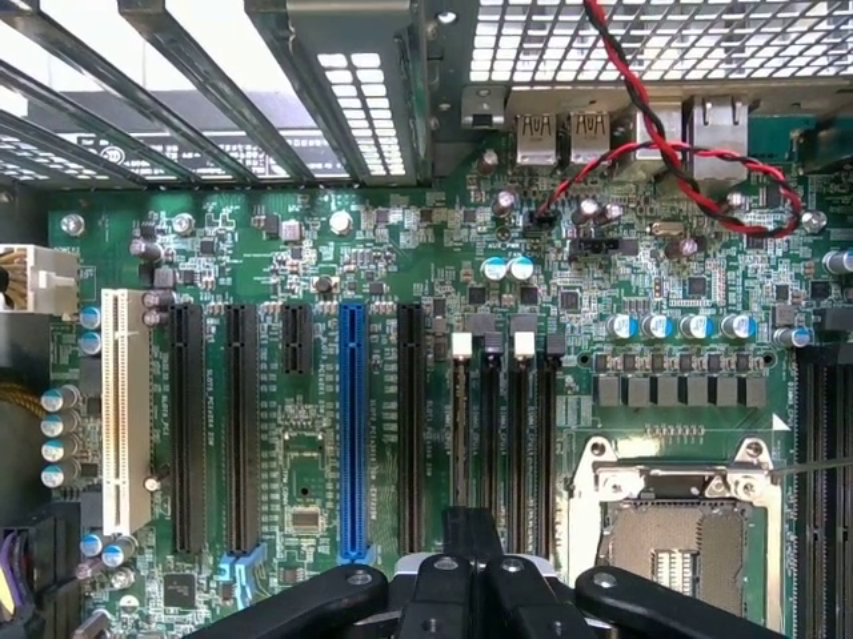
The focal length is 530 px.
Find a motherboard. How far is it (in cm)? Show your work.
Position in the image: (303, 372)
Endpoints: (51, 380), (797, 375)
Apparent size = √((797 − 51)² + (380 − 375)²) = 746 px
Real size ≈ 27.6 cm
Distance = focal length × real size ÷ apparent size = 530 × 27.6 ÷ 746 = 19.6 cm
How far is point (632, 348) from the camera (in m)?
0.191
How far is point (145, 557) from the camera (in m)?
0.196
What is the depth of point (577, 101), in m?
0.164
